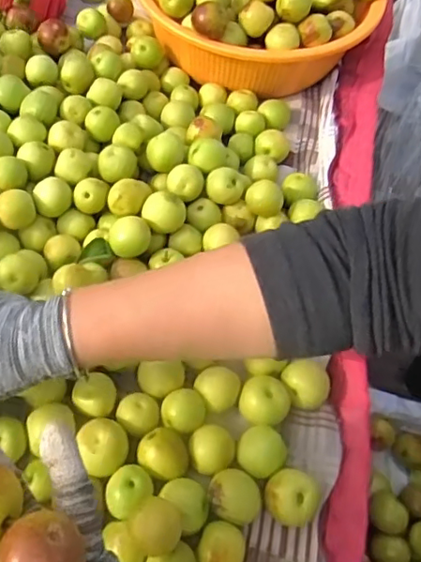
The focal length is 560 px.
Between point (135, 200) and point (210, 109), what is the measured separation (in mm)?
162

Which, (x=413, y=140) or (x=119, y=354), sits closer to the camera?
(x=119, y=354)

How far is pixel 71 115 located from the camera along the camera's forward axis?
19.95 inches

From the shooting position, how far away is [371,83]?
0.592m

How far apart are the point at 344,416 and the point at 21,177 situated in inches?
12.59

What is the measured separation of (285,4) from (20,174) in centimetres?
30.0

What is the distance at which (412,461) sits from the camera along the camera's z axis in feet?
1.882

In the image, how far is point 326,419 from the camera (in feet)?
1.411

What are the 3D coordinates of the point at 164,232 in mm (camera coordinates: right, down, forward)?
(-39, -41, 464)

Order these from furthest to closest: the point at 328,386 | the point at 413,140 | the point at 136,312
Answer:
the point at 413,140, the point at 328,386, the point at 136,312

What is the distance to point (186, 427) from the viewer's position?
1.296 ft

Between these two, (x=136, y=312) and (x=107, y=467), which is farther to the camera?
(x=107, y=467)

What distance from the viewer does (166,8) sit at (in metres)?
0.534

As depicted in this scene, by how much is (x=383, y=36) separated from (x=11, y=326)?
0.523 m

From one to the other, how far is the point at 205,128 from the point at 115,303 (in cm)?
24.6

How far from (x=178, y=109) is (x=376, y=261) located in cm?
32.0

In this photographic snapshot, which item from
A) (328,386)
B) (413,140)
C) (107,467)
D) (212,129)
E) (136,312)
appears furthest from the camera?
(413,140)

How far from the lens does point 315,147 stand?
576 mm

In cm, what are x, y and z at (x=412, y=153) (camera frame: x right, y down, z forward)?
(28.9, -18.5, 82.6)

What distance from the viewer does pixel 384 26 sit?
24.42 inches

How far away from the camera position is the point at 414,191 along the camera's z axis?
79.3 cm

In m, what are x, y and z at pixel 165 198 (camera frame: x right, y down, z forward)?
(-0.037, -0.068, 0.453)

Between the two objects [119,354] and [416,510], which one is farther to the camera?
[416,510]
